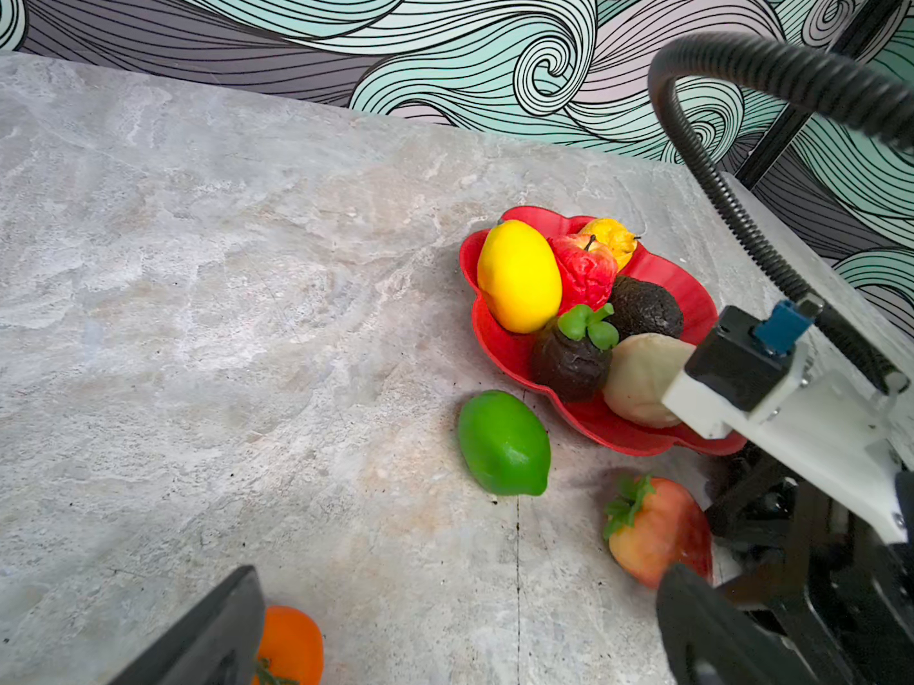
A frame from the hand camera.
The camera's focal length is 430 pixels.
Raising the minimum range of a depth filter until one of the orange at pixel 286,654 or the yellow pear is dropped, which goes first?
Answer:
the orange
Looking at a transparency of this image from the side where it reads correctly, is the orange at pixel 286,654 to the left or right?
Answer:
left
If the orange at pixel 286,654 were pushed straight away from the yellow pear, which way would it move from the camera's view, right or left?
Answer:
left
To move the dark avocado farther from the frame's centre, would a right or left pan of the camera help?
Answer:
left
Which answer, left or right, is the mistaken side of the gripper where the dark avocado sits in the camera view?
Answer:
left
